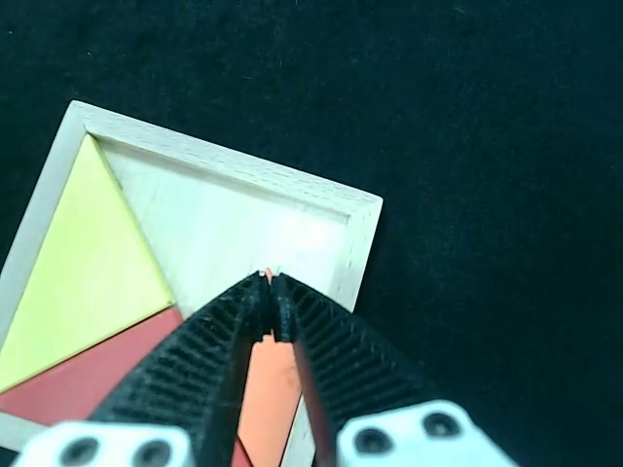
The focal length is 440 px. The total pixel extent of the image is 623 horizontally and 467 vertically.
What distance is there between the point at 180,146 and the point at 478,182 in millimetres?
120

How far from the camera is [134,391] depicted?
0.089 meters

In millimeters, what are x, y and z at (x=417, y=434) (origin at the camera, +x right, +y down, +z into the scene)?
(19, 36, 77)

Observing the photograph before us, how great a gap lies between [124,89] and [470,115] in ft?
0.465

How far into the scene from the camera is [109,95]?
0.176m

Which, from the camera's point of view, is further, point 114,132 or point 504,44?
point 504,44

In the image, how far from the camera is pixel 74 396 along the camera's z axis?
0.506ft

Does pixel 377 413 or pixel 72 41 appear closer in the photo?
pixel 377 413

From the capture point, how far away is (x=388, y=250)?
0.174 m

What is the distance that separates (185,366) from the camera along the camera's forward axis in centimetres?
9.5

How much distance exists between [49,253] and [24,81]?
70 millimetres

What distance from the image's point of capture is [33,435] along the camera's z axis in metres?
0.152

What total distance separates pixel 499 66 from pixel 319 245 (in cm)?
11.0

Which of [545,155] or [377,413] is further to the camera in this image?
[545,155]

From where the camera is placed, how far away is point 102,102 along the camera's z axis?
17.5 cm

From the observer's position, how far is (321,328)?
0.111 meters

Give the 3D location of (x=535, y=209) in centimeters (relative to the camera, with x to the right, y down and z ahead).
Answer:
(9.4, -0.7, 18.1)

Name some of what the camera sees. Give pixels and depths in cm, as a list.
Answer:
- red triangle [88,379]: 15.5 cm
- yellow triangle [83,263]: 16.2 cm
- square wooden tray [234,165]: 17.0 cm
